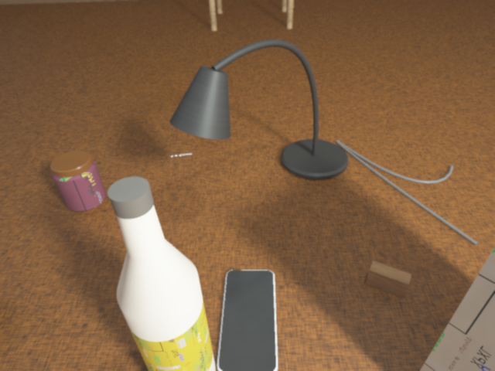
### I want to know how far the phone at (x=248, y=322) is from the camera.
Approx. 48.5 cm.

### Depth check: which is nearer the camera, the jar at (x=78, y=181) or the block at (x=388, y=279)?
The block.

### Say which is nearer to the lens: pixel (x=233, y=299) or pixel (x=227, y=225).
Pixel (x=233, y=299).

### the depth at pixel (x=214, y=331)?
Approx. 48.6 cm.

### For this image, determine the depth of pixel (x=181, y=11).
Approx. 213.3 cm.

